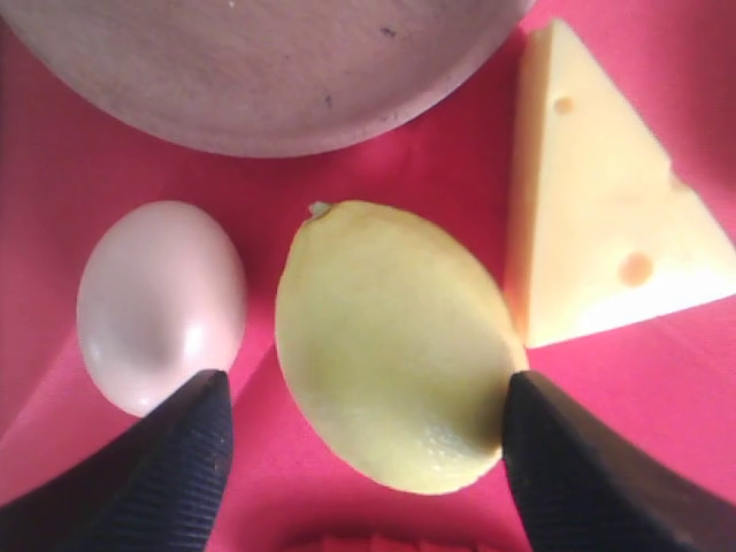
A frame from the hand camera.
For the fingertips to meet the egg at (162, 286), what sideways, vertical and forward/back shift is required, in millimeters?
It's 50 mm left, 19 mm up and 24 mm forward.
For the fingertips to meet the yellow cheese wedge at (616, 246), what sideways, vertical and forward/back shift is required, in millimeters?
It's 53 mm right, 32 mm up and 14 mm forward.
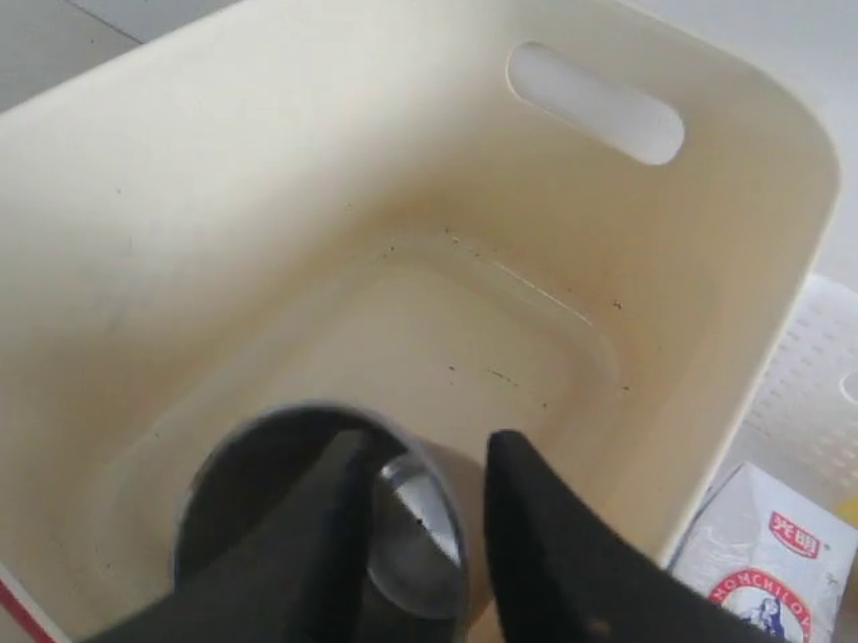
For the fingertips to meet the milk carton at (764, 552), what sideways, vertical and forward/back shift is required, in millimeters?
It's 108 mm right, 79 mm down and 70 mm forward.
